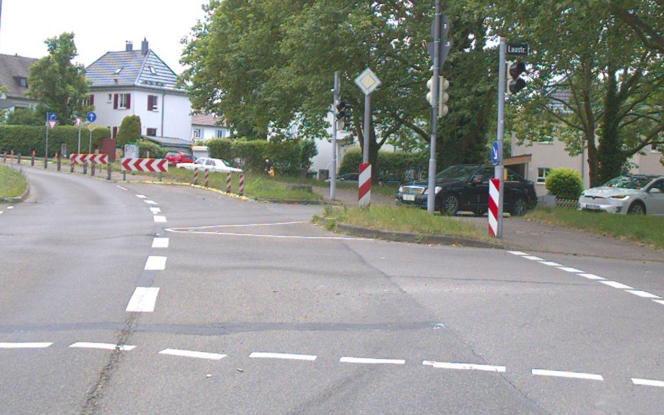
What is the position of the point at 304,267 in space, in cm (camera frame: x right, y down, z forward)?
(-36, 74, 1203)

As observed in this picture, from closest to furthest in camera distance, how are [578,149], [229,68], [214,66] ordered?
[214,66] → [229,68] → [578,149]

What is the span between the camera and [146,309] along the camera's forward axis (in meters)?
8.89

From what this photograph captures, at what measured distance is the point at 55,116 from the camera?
74.7 metres

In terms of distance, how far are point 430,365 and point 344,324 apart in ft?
5.56

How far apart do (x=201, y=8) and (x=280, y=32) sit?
45.0 ft

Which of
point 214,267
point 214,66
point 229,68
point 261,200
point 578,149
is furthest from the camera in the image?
point 578,149

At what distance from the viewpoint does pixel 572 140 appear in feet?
183

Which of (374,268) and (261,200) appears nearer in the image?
(374,268)

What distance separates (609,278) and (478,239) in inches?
153

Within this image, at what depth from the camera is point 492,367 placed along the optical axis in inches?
267

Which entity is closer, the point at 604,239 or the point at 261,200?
the point at 604,239

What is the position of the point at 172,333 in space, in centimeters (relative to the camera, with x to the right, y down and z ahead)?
(-133, 100, 780)

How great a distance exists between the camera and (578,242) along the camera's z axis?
56.8 ft

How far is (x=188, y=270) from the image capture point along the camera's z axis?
1184 cm

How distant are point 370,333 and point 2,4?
3104 cm

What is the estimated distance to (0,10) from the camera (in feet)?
115

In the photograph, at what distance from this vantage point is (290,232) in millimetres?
17465

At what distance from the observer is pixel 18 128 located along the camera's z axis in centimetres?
7975

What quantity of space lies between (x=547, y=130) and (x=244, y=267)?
150 ft

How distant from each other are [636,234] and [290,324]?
40.9 feet

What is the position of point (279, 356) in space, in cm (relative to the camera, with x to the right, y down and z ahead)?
(-39, 106, 703)

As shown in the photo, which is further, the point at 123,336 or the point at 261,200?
the point at 261,200
